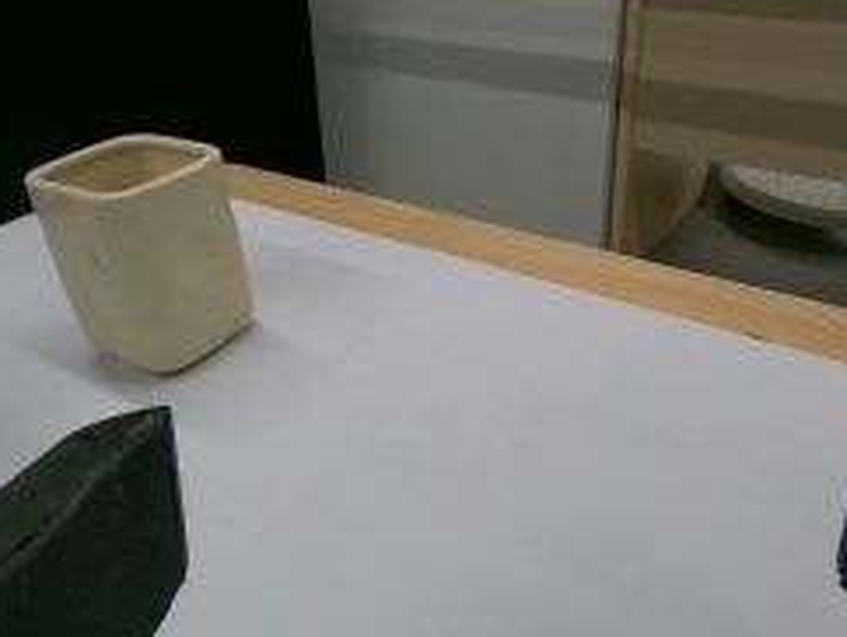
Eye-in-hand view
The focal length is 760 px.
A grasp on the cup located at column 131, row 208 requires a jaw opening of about 9 centimetres.
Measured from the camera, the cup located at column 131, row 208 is 36 centimetres away.
